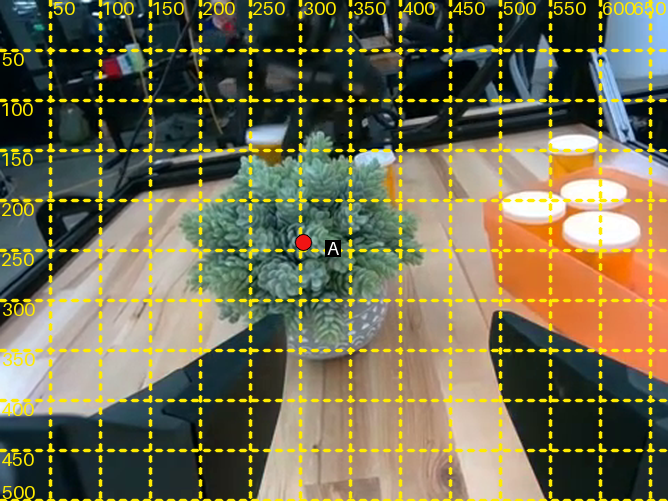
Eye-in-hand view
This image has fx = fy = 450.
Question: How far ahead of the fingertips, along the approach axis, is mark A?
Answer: 14.6cm.

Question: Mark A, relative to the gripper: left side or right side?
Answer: Left.

